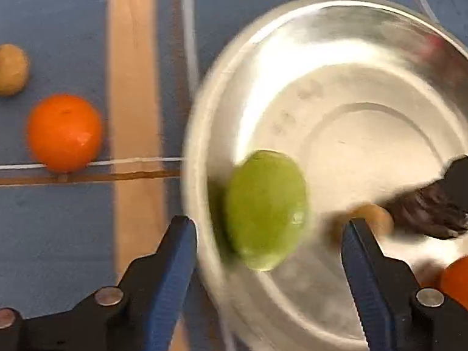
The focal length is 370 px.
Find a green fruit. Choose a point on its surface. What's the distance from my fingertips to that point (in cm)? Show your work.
Where the fingertips would meet: at (263, 222), depth ≈ 13.1 cm
Green fruit: at (266, 202), depth ≈ 15.7 cm
Forward = object depth − fingertip depth = 15.7 − 13.1 = 2.6 cm
Right of the fingertips ≈ 0.1 cm
Down from the fingertips ≈ -0.2 cm
Distance = √(forward² + right² + down²) = √(2.6² + 0.1² + (-0.2)²) = 2.6 cm
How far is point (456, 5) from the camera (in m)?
0.31
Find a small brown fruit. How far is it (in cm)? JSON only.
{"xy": [6, 64], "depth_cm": 15.1}
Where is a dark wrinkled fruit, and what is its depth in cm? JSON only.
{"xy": [422, 210], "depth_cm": 19.3}
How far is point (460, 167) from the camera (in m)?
0.14
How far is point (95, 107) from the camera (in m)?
0.18
